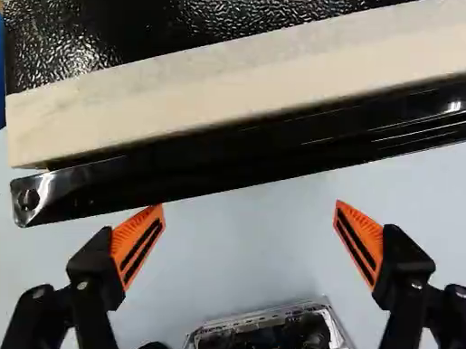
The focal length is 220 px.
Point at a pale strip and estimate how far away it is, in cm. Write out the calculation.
Pixel: (371, 51)
Edge pixels: (260, 35), (276, 111)
Span in the image = sqrt((276 - 260)^2 + (111 - 35)^2) = 78 px
True span ≈ 5.0 cm
Distance = focal length * true span / span in the image = 220 * 5.0 / 78 = 14.1 cm
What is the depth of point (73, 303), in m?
0.096
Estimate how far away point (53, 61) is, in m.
0.147
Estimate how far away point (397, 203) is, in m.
0.885
